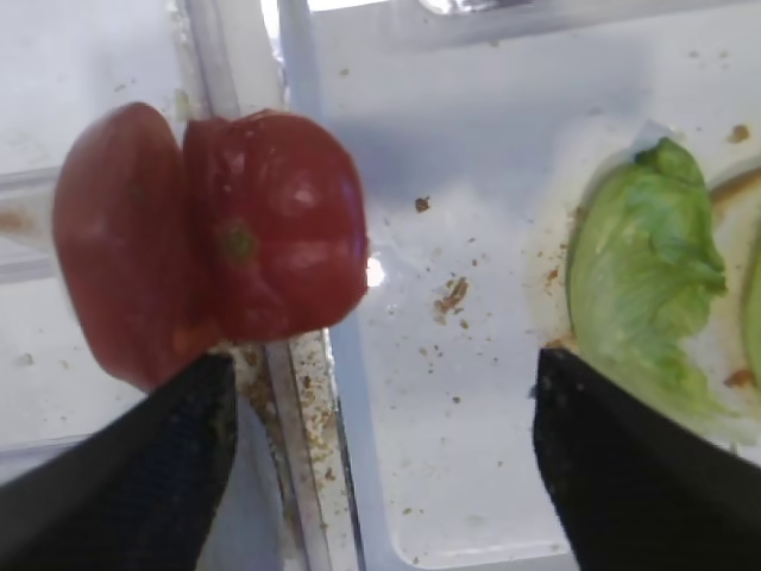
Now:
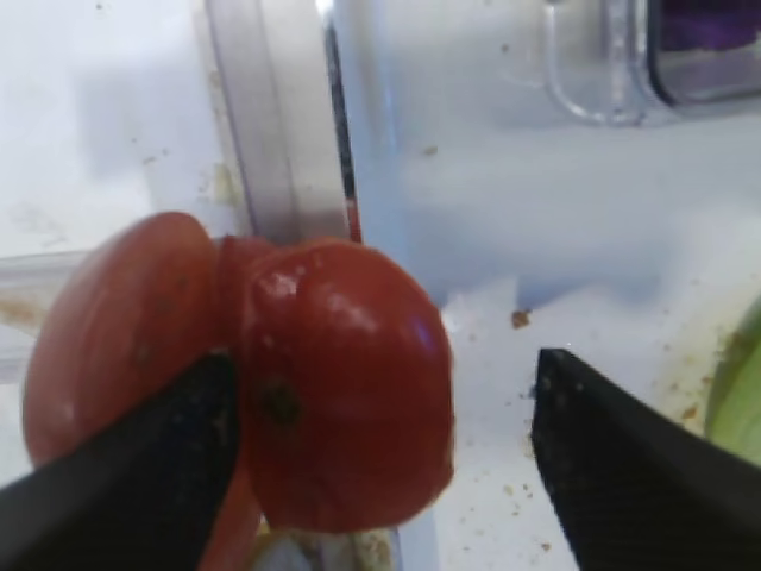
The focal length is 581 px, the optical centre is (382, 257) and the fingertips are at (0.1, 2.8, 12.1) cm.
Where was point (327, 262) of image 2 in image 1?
[269, 125]
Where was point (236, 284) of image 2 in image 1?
[200, 149]
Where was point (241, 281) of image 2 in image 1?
[205, 145]
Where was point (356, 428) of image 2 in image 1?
[295, 250]
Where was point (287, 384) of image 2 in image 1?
[242, 224]
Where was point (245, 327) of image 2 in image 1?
[210, 180]
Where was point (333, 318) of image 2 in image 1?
[276, 165]
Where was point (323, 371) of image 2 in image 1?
[270, 208]
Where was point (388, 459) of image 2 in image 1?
[319, 272]
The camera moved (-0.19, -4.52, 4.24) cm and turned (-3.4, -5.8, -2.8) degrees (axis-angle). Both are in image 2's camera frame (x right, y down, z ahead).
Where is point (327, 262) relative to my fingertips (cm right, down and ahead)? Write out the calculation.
Match in image 1: (269, 125)
Lens distortion: small
With the camera's turn undone = (269, 125) rotated by (3.4, 5.8, 2.8) degrees = (335, 86)
Shift in y = 86 − 262 = -176 px
Pixels from centre = 86 − 257 = -171 px
Depth = (focal length × move down − pixels from centre × move ahead) ÷ shift = (581 × (-4.52) − (-171) × 4.24) ÷ (-176) = (-2626.12 − (-725.04)) ÷ (-176) = -1901.08 ÷ (-176) = 10.8 cm
Right of the camera = (x − centre x) × depth ÷ focal length = (327 − 382) × 10.8 ÷ 581 = -1.0 cm
Down from the camera = (y − centre y) × depth ÷ focal length = (262 − 257) × 10.8 ÷ 581 = 0.1 cm
Offset = (right, down, depth) − fingertips = (-1.0, 0.1, 10.8) − (0.1, 2.8, 12.1) = (-1.1, -2.7, -1.3) cm
Would the fingertips close on that exact spot? no
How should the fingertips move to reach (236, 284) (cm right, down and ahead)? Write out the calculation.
Match in image 1: (200, 149)
Lens distortion: small
With the camera's turn undone = (200, 149) rotated by (3.4, 5.8, 2.8) degrees = (267, 109)
Shift in y = 109 − 284 = -175 px
Pixels from centre = 109 − 257 = -148 px
Depth = (focal length × move down − pixels from centre × move ahead) ÷ shift = (581 × (-4.52) − (-148) × 4.24) ÷ (-175) = (-2626.12 − (-627.52)) ÷ (-175) = -1998.6 ÷ (-175) = 11.4 cm
Right of the camera = (x − centre x) × depth ÷ focal length = (236 − 382) × 11.4 ÷ 581 = -2.9 cm
Down from the camera = (y − centre y) × depth ÷ focal length = (284 − 257) × 11.4 ÷ 581 = 0.5 cm
Offset = (right, down, depth) − fingertips = (-2.9, 0.5, 11.4) − (0.1, 2.8, 12.1) = (-3.0, -2.3, -0.7) cm
Would the fingertips close on that exact spot? no
